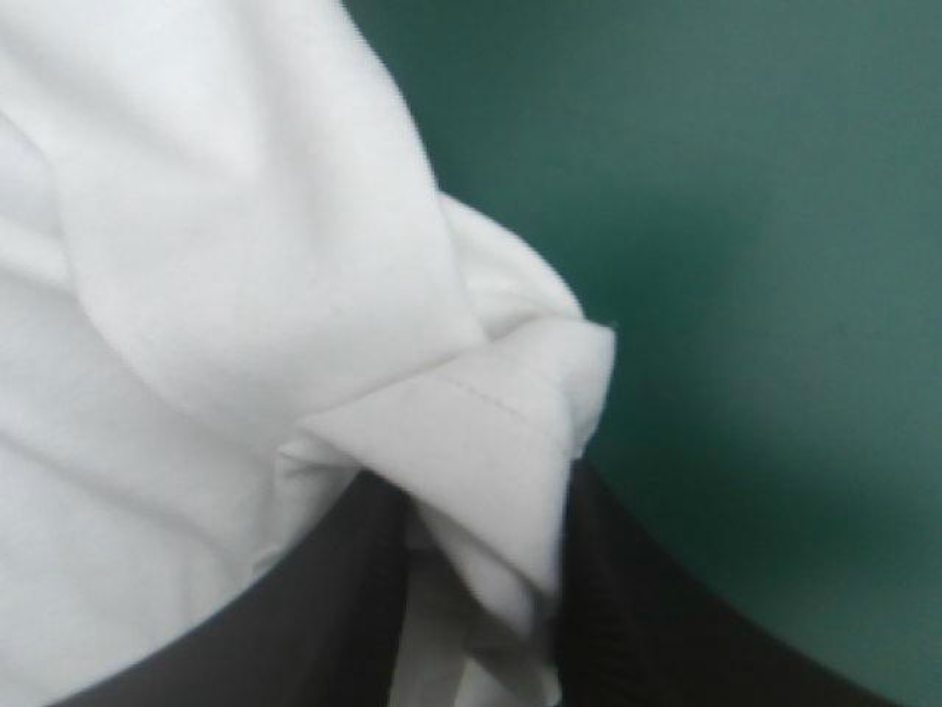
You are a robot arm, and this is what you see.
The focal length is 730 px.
Input: What's the depth of the cloth at (253, 310) in this frame? (in cm)
Output: 11.2 cm
Input: Which way in the onboard image, up or down, gets the tool pointing at the cloth at (253, 310)?
Output: up
Input: Exercise: find the lateral displacement from the fingertips to the cloth at (253, 310). (in cm)
Output: left 3.5 cm
